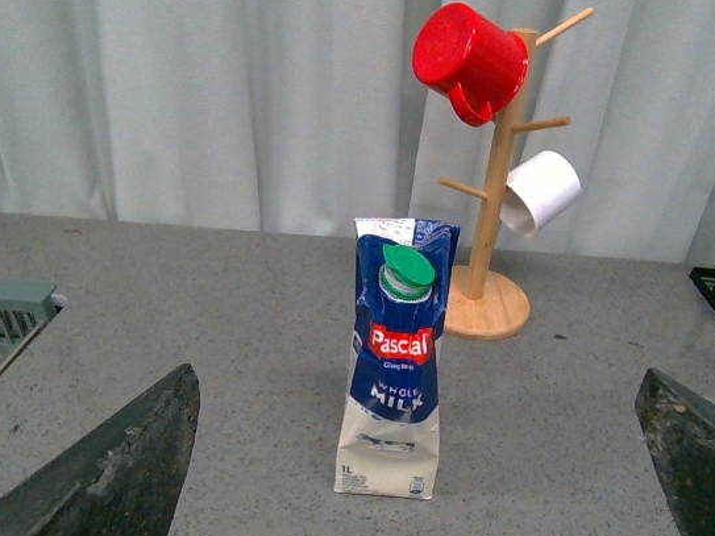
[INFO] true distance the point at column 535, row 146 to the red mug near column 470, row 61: 0.263 meters.
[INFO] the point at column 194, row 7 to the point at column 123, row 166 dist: 0.228 meters.
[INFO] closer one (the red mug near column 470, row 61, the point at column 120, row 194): The red mug near column 470, row 61.
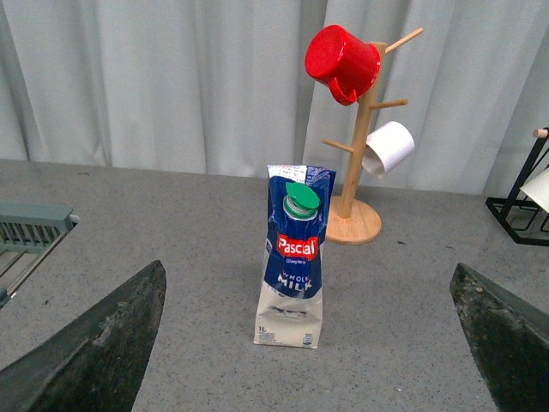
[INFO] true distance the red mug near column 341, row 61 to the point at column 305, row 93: 0.241 meters.
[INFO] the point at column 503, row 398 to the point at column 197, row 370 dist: 0.338 meters.
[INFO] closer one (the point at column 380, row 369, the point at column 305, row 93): The point at column 380, row 369.
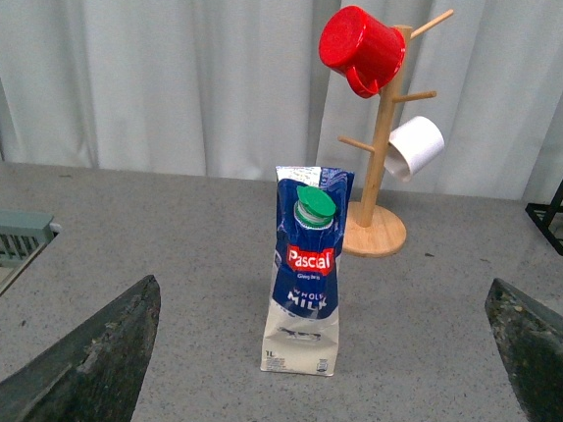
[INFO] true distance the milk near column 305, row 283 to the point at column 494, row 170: 0.548 meters.
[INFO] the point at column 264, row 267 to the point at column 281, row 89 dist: 0.291 meters.
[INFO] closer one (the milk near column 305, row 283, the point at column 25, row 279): The milk near column 305, row 283.
